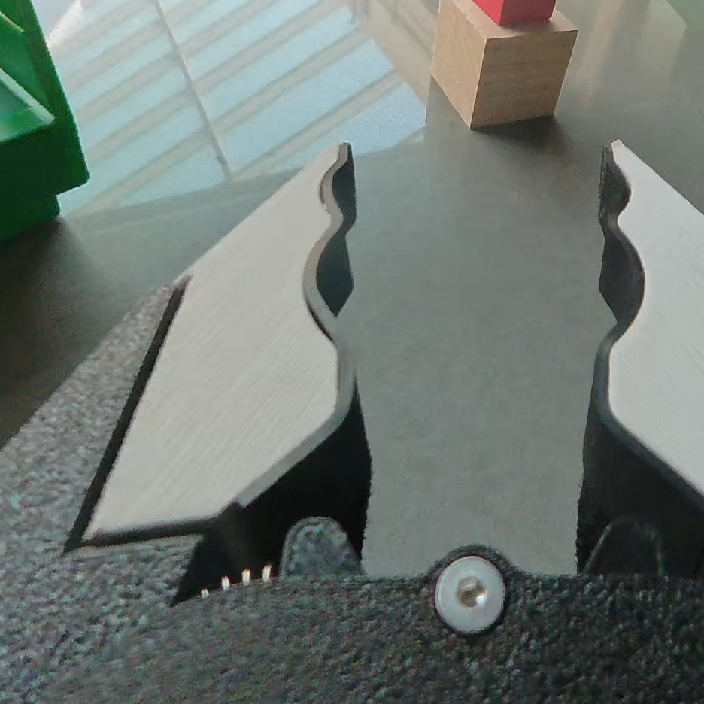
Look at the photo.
[request] i need the depth for pixel [470, 28]
(in millimeters)
[reply] 248 millimeters
[request] How far off is pixel [242, 651] from pixel [201, 576]? (in millimeters)
[reply] 12 millimeters
[request] Tell me how far into the scene pixel [692, 35] sits, measured from the camera. (in millimeters)
[reply] 343 millimeters
[request] Tell me if pixel [399, 229] is beyond 300 millimeters from the camera. Answer yes or no.
[reply] No
[request] Of pixel [597, 632] and pixel [375, 424], which lies nearer to the camera?
[reply] Pixel [597, 632]
[request] I'd like the distance from the camera to pixel [201, 576]. (in millimeters)
[reply] 69 millimeters
[request] camera to pixel [242, 651] distance pls
(in millimeters)
[reply] 58 millimeters
[request] How far does pixel [375, 424] sit from pixel [597, 632]? (in millimeters)
[reply] 150 millimeters
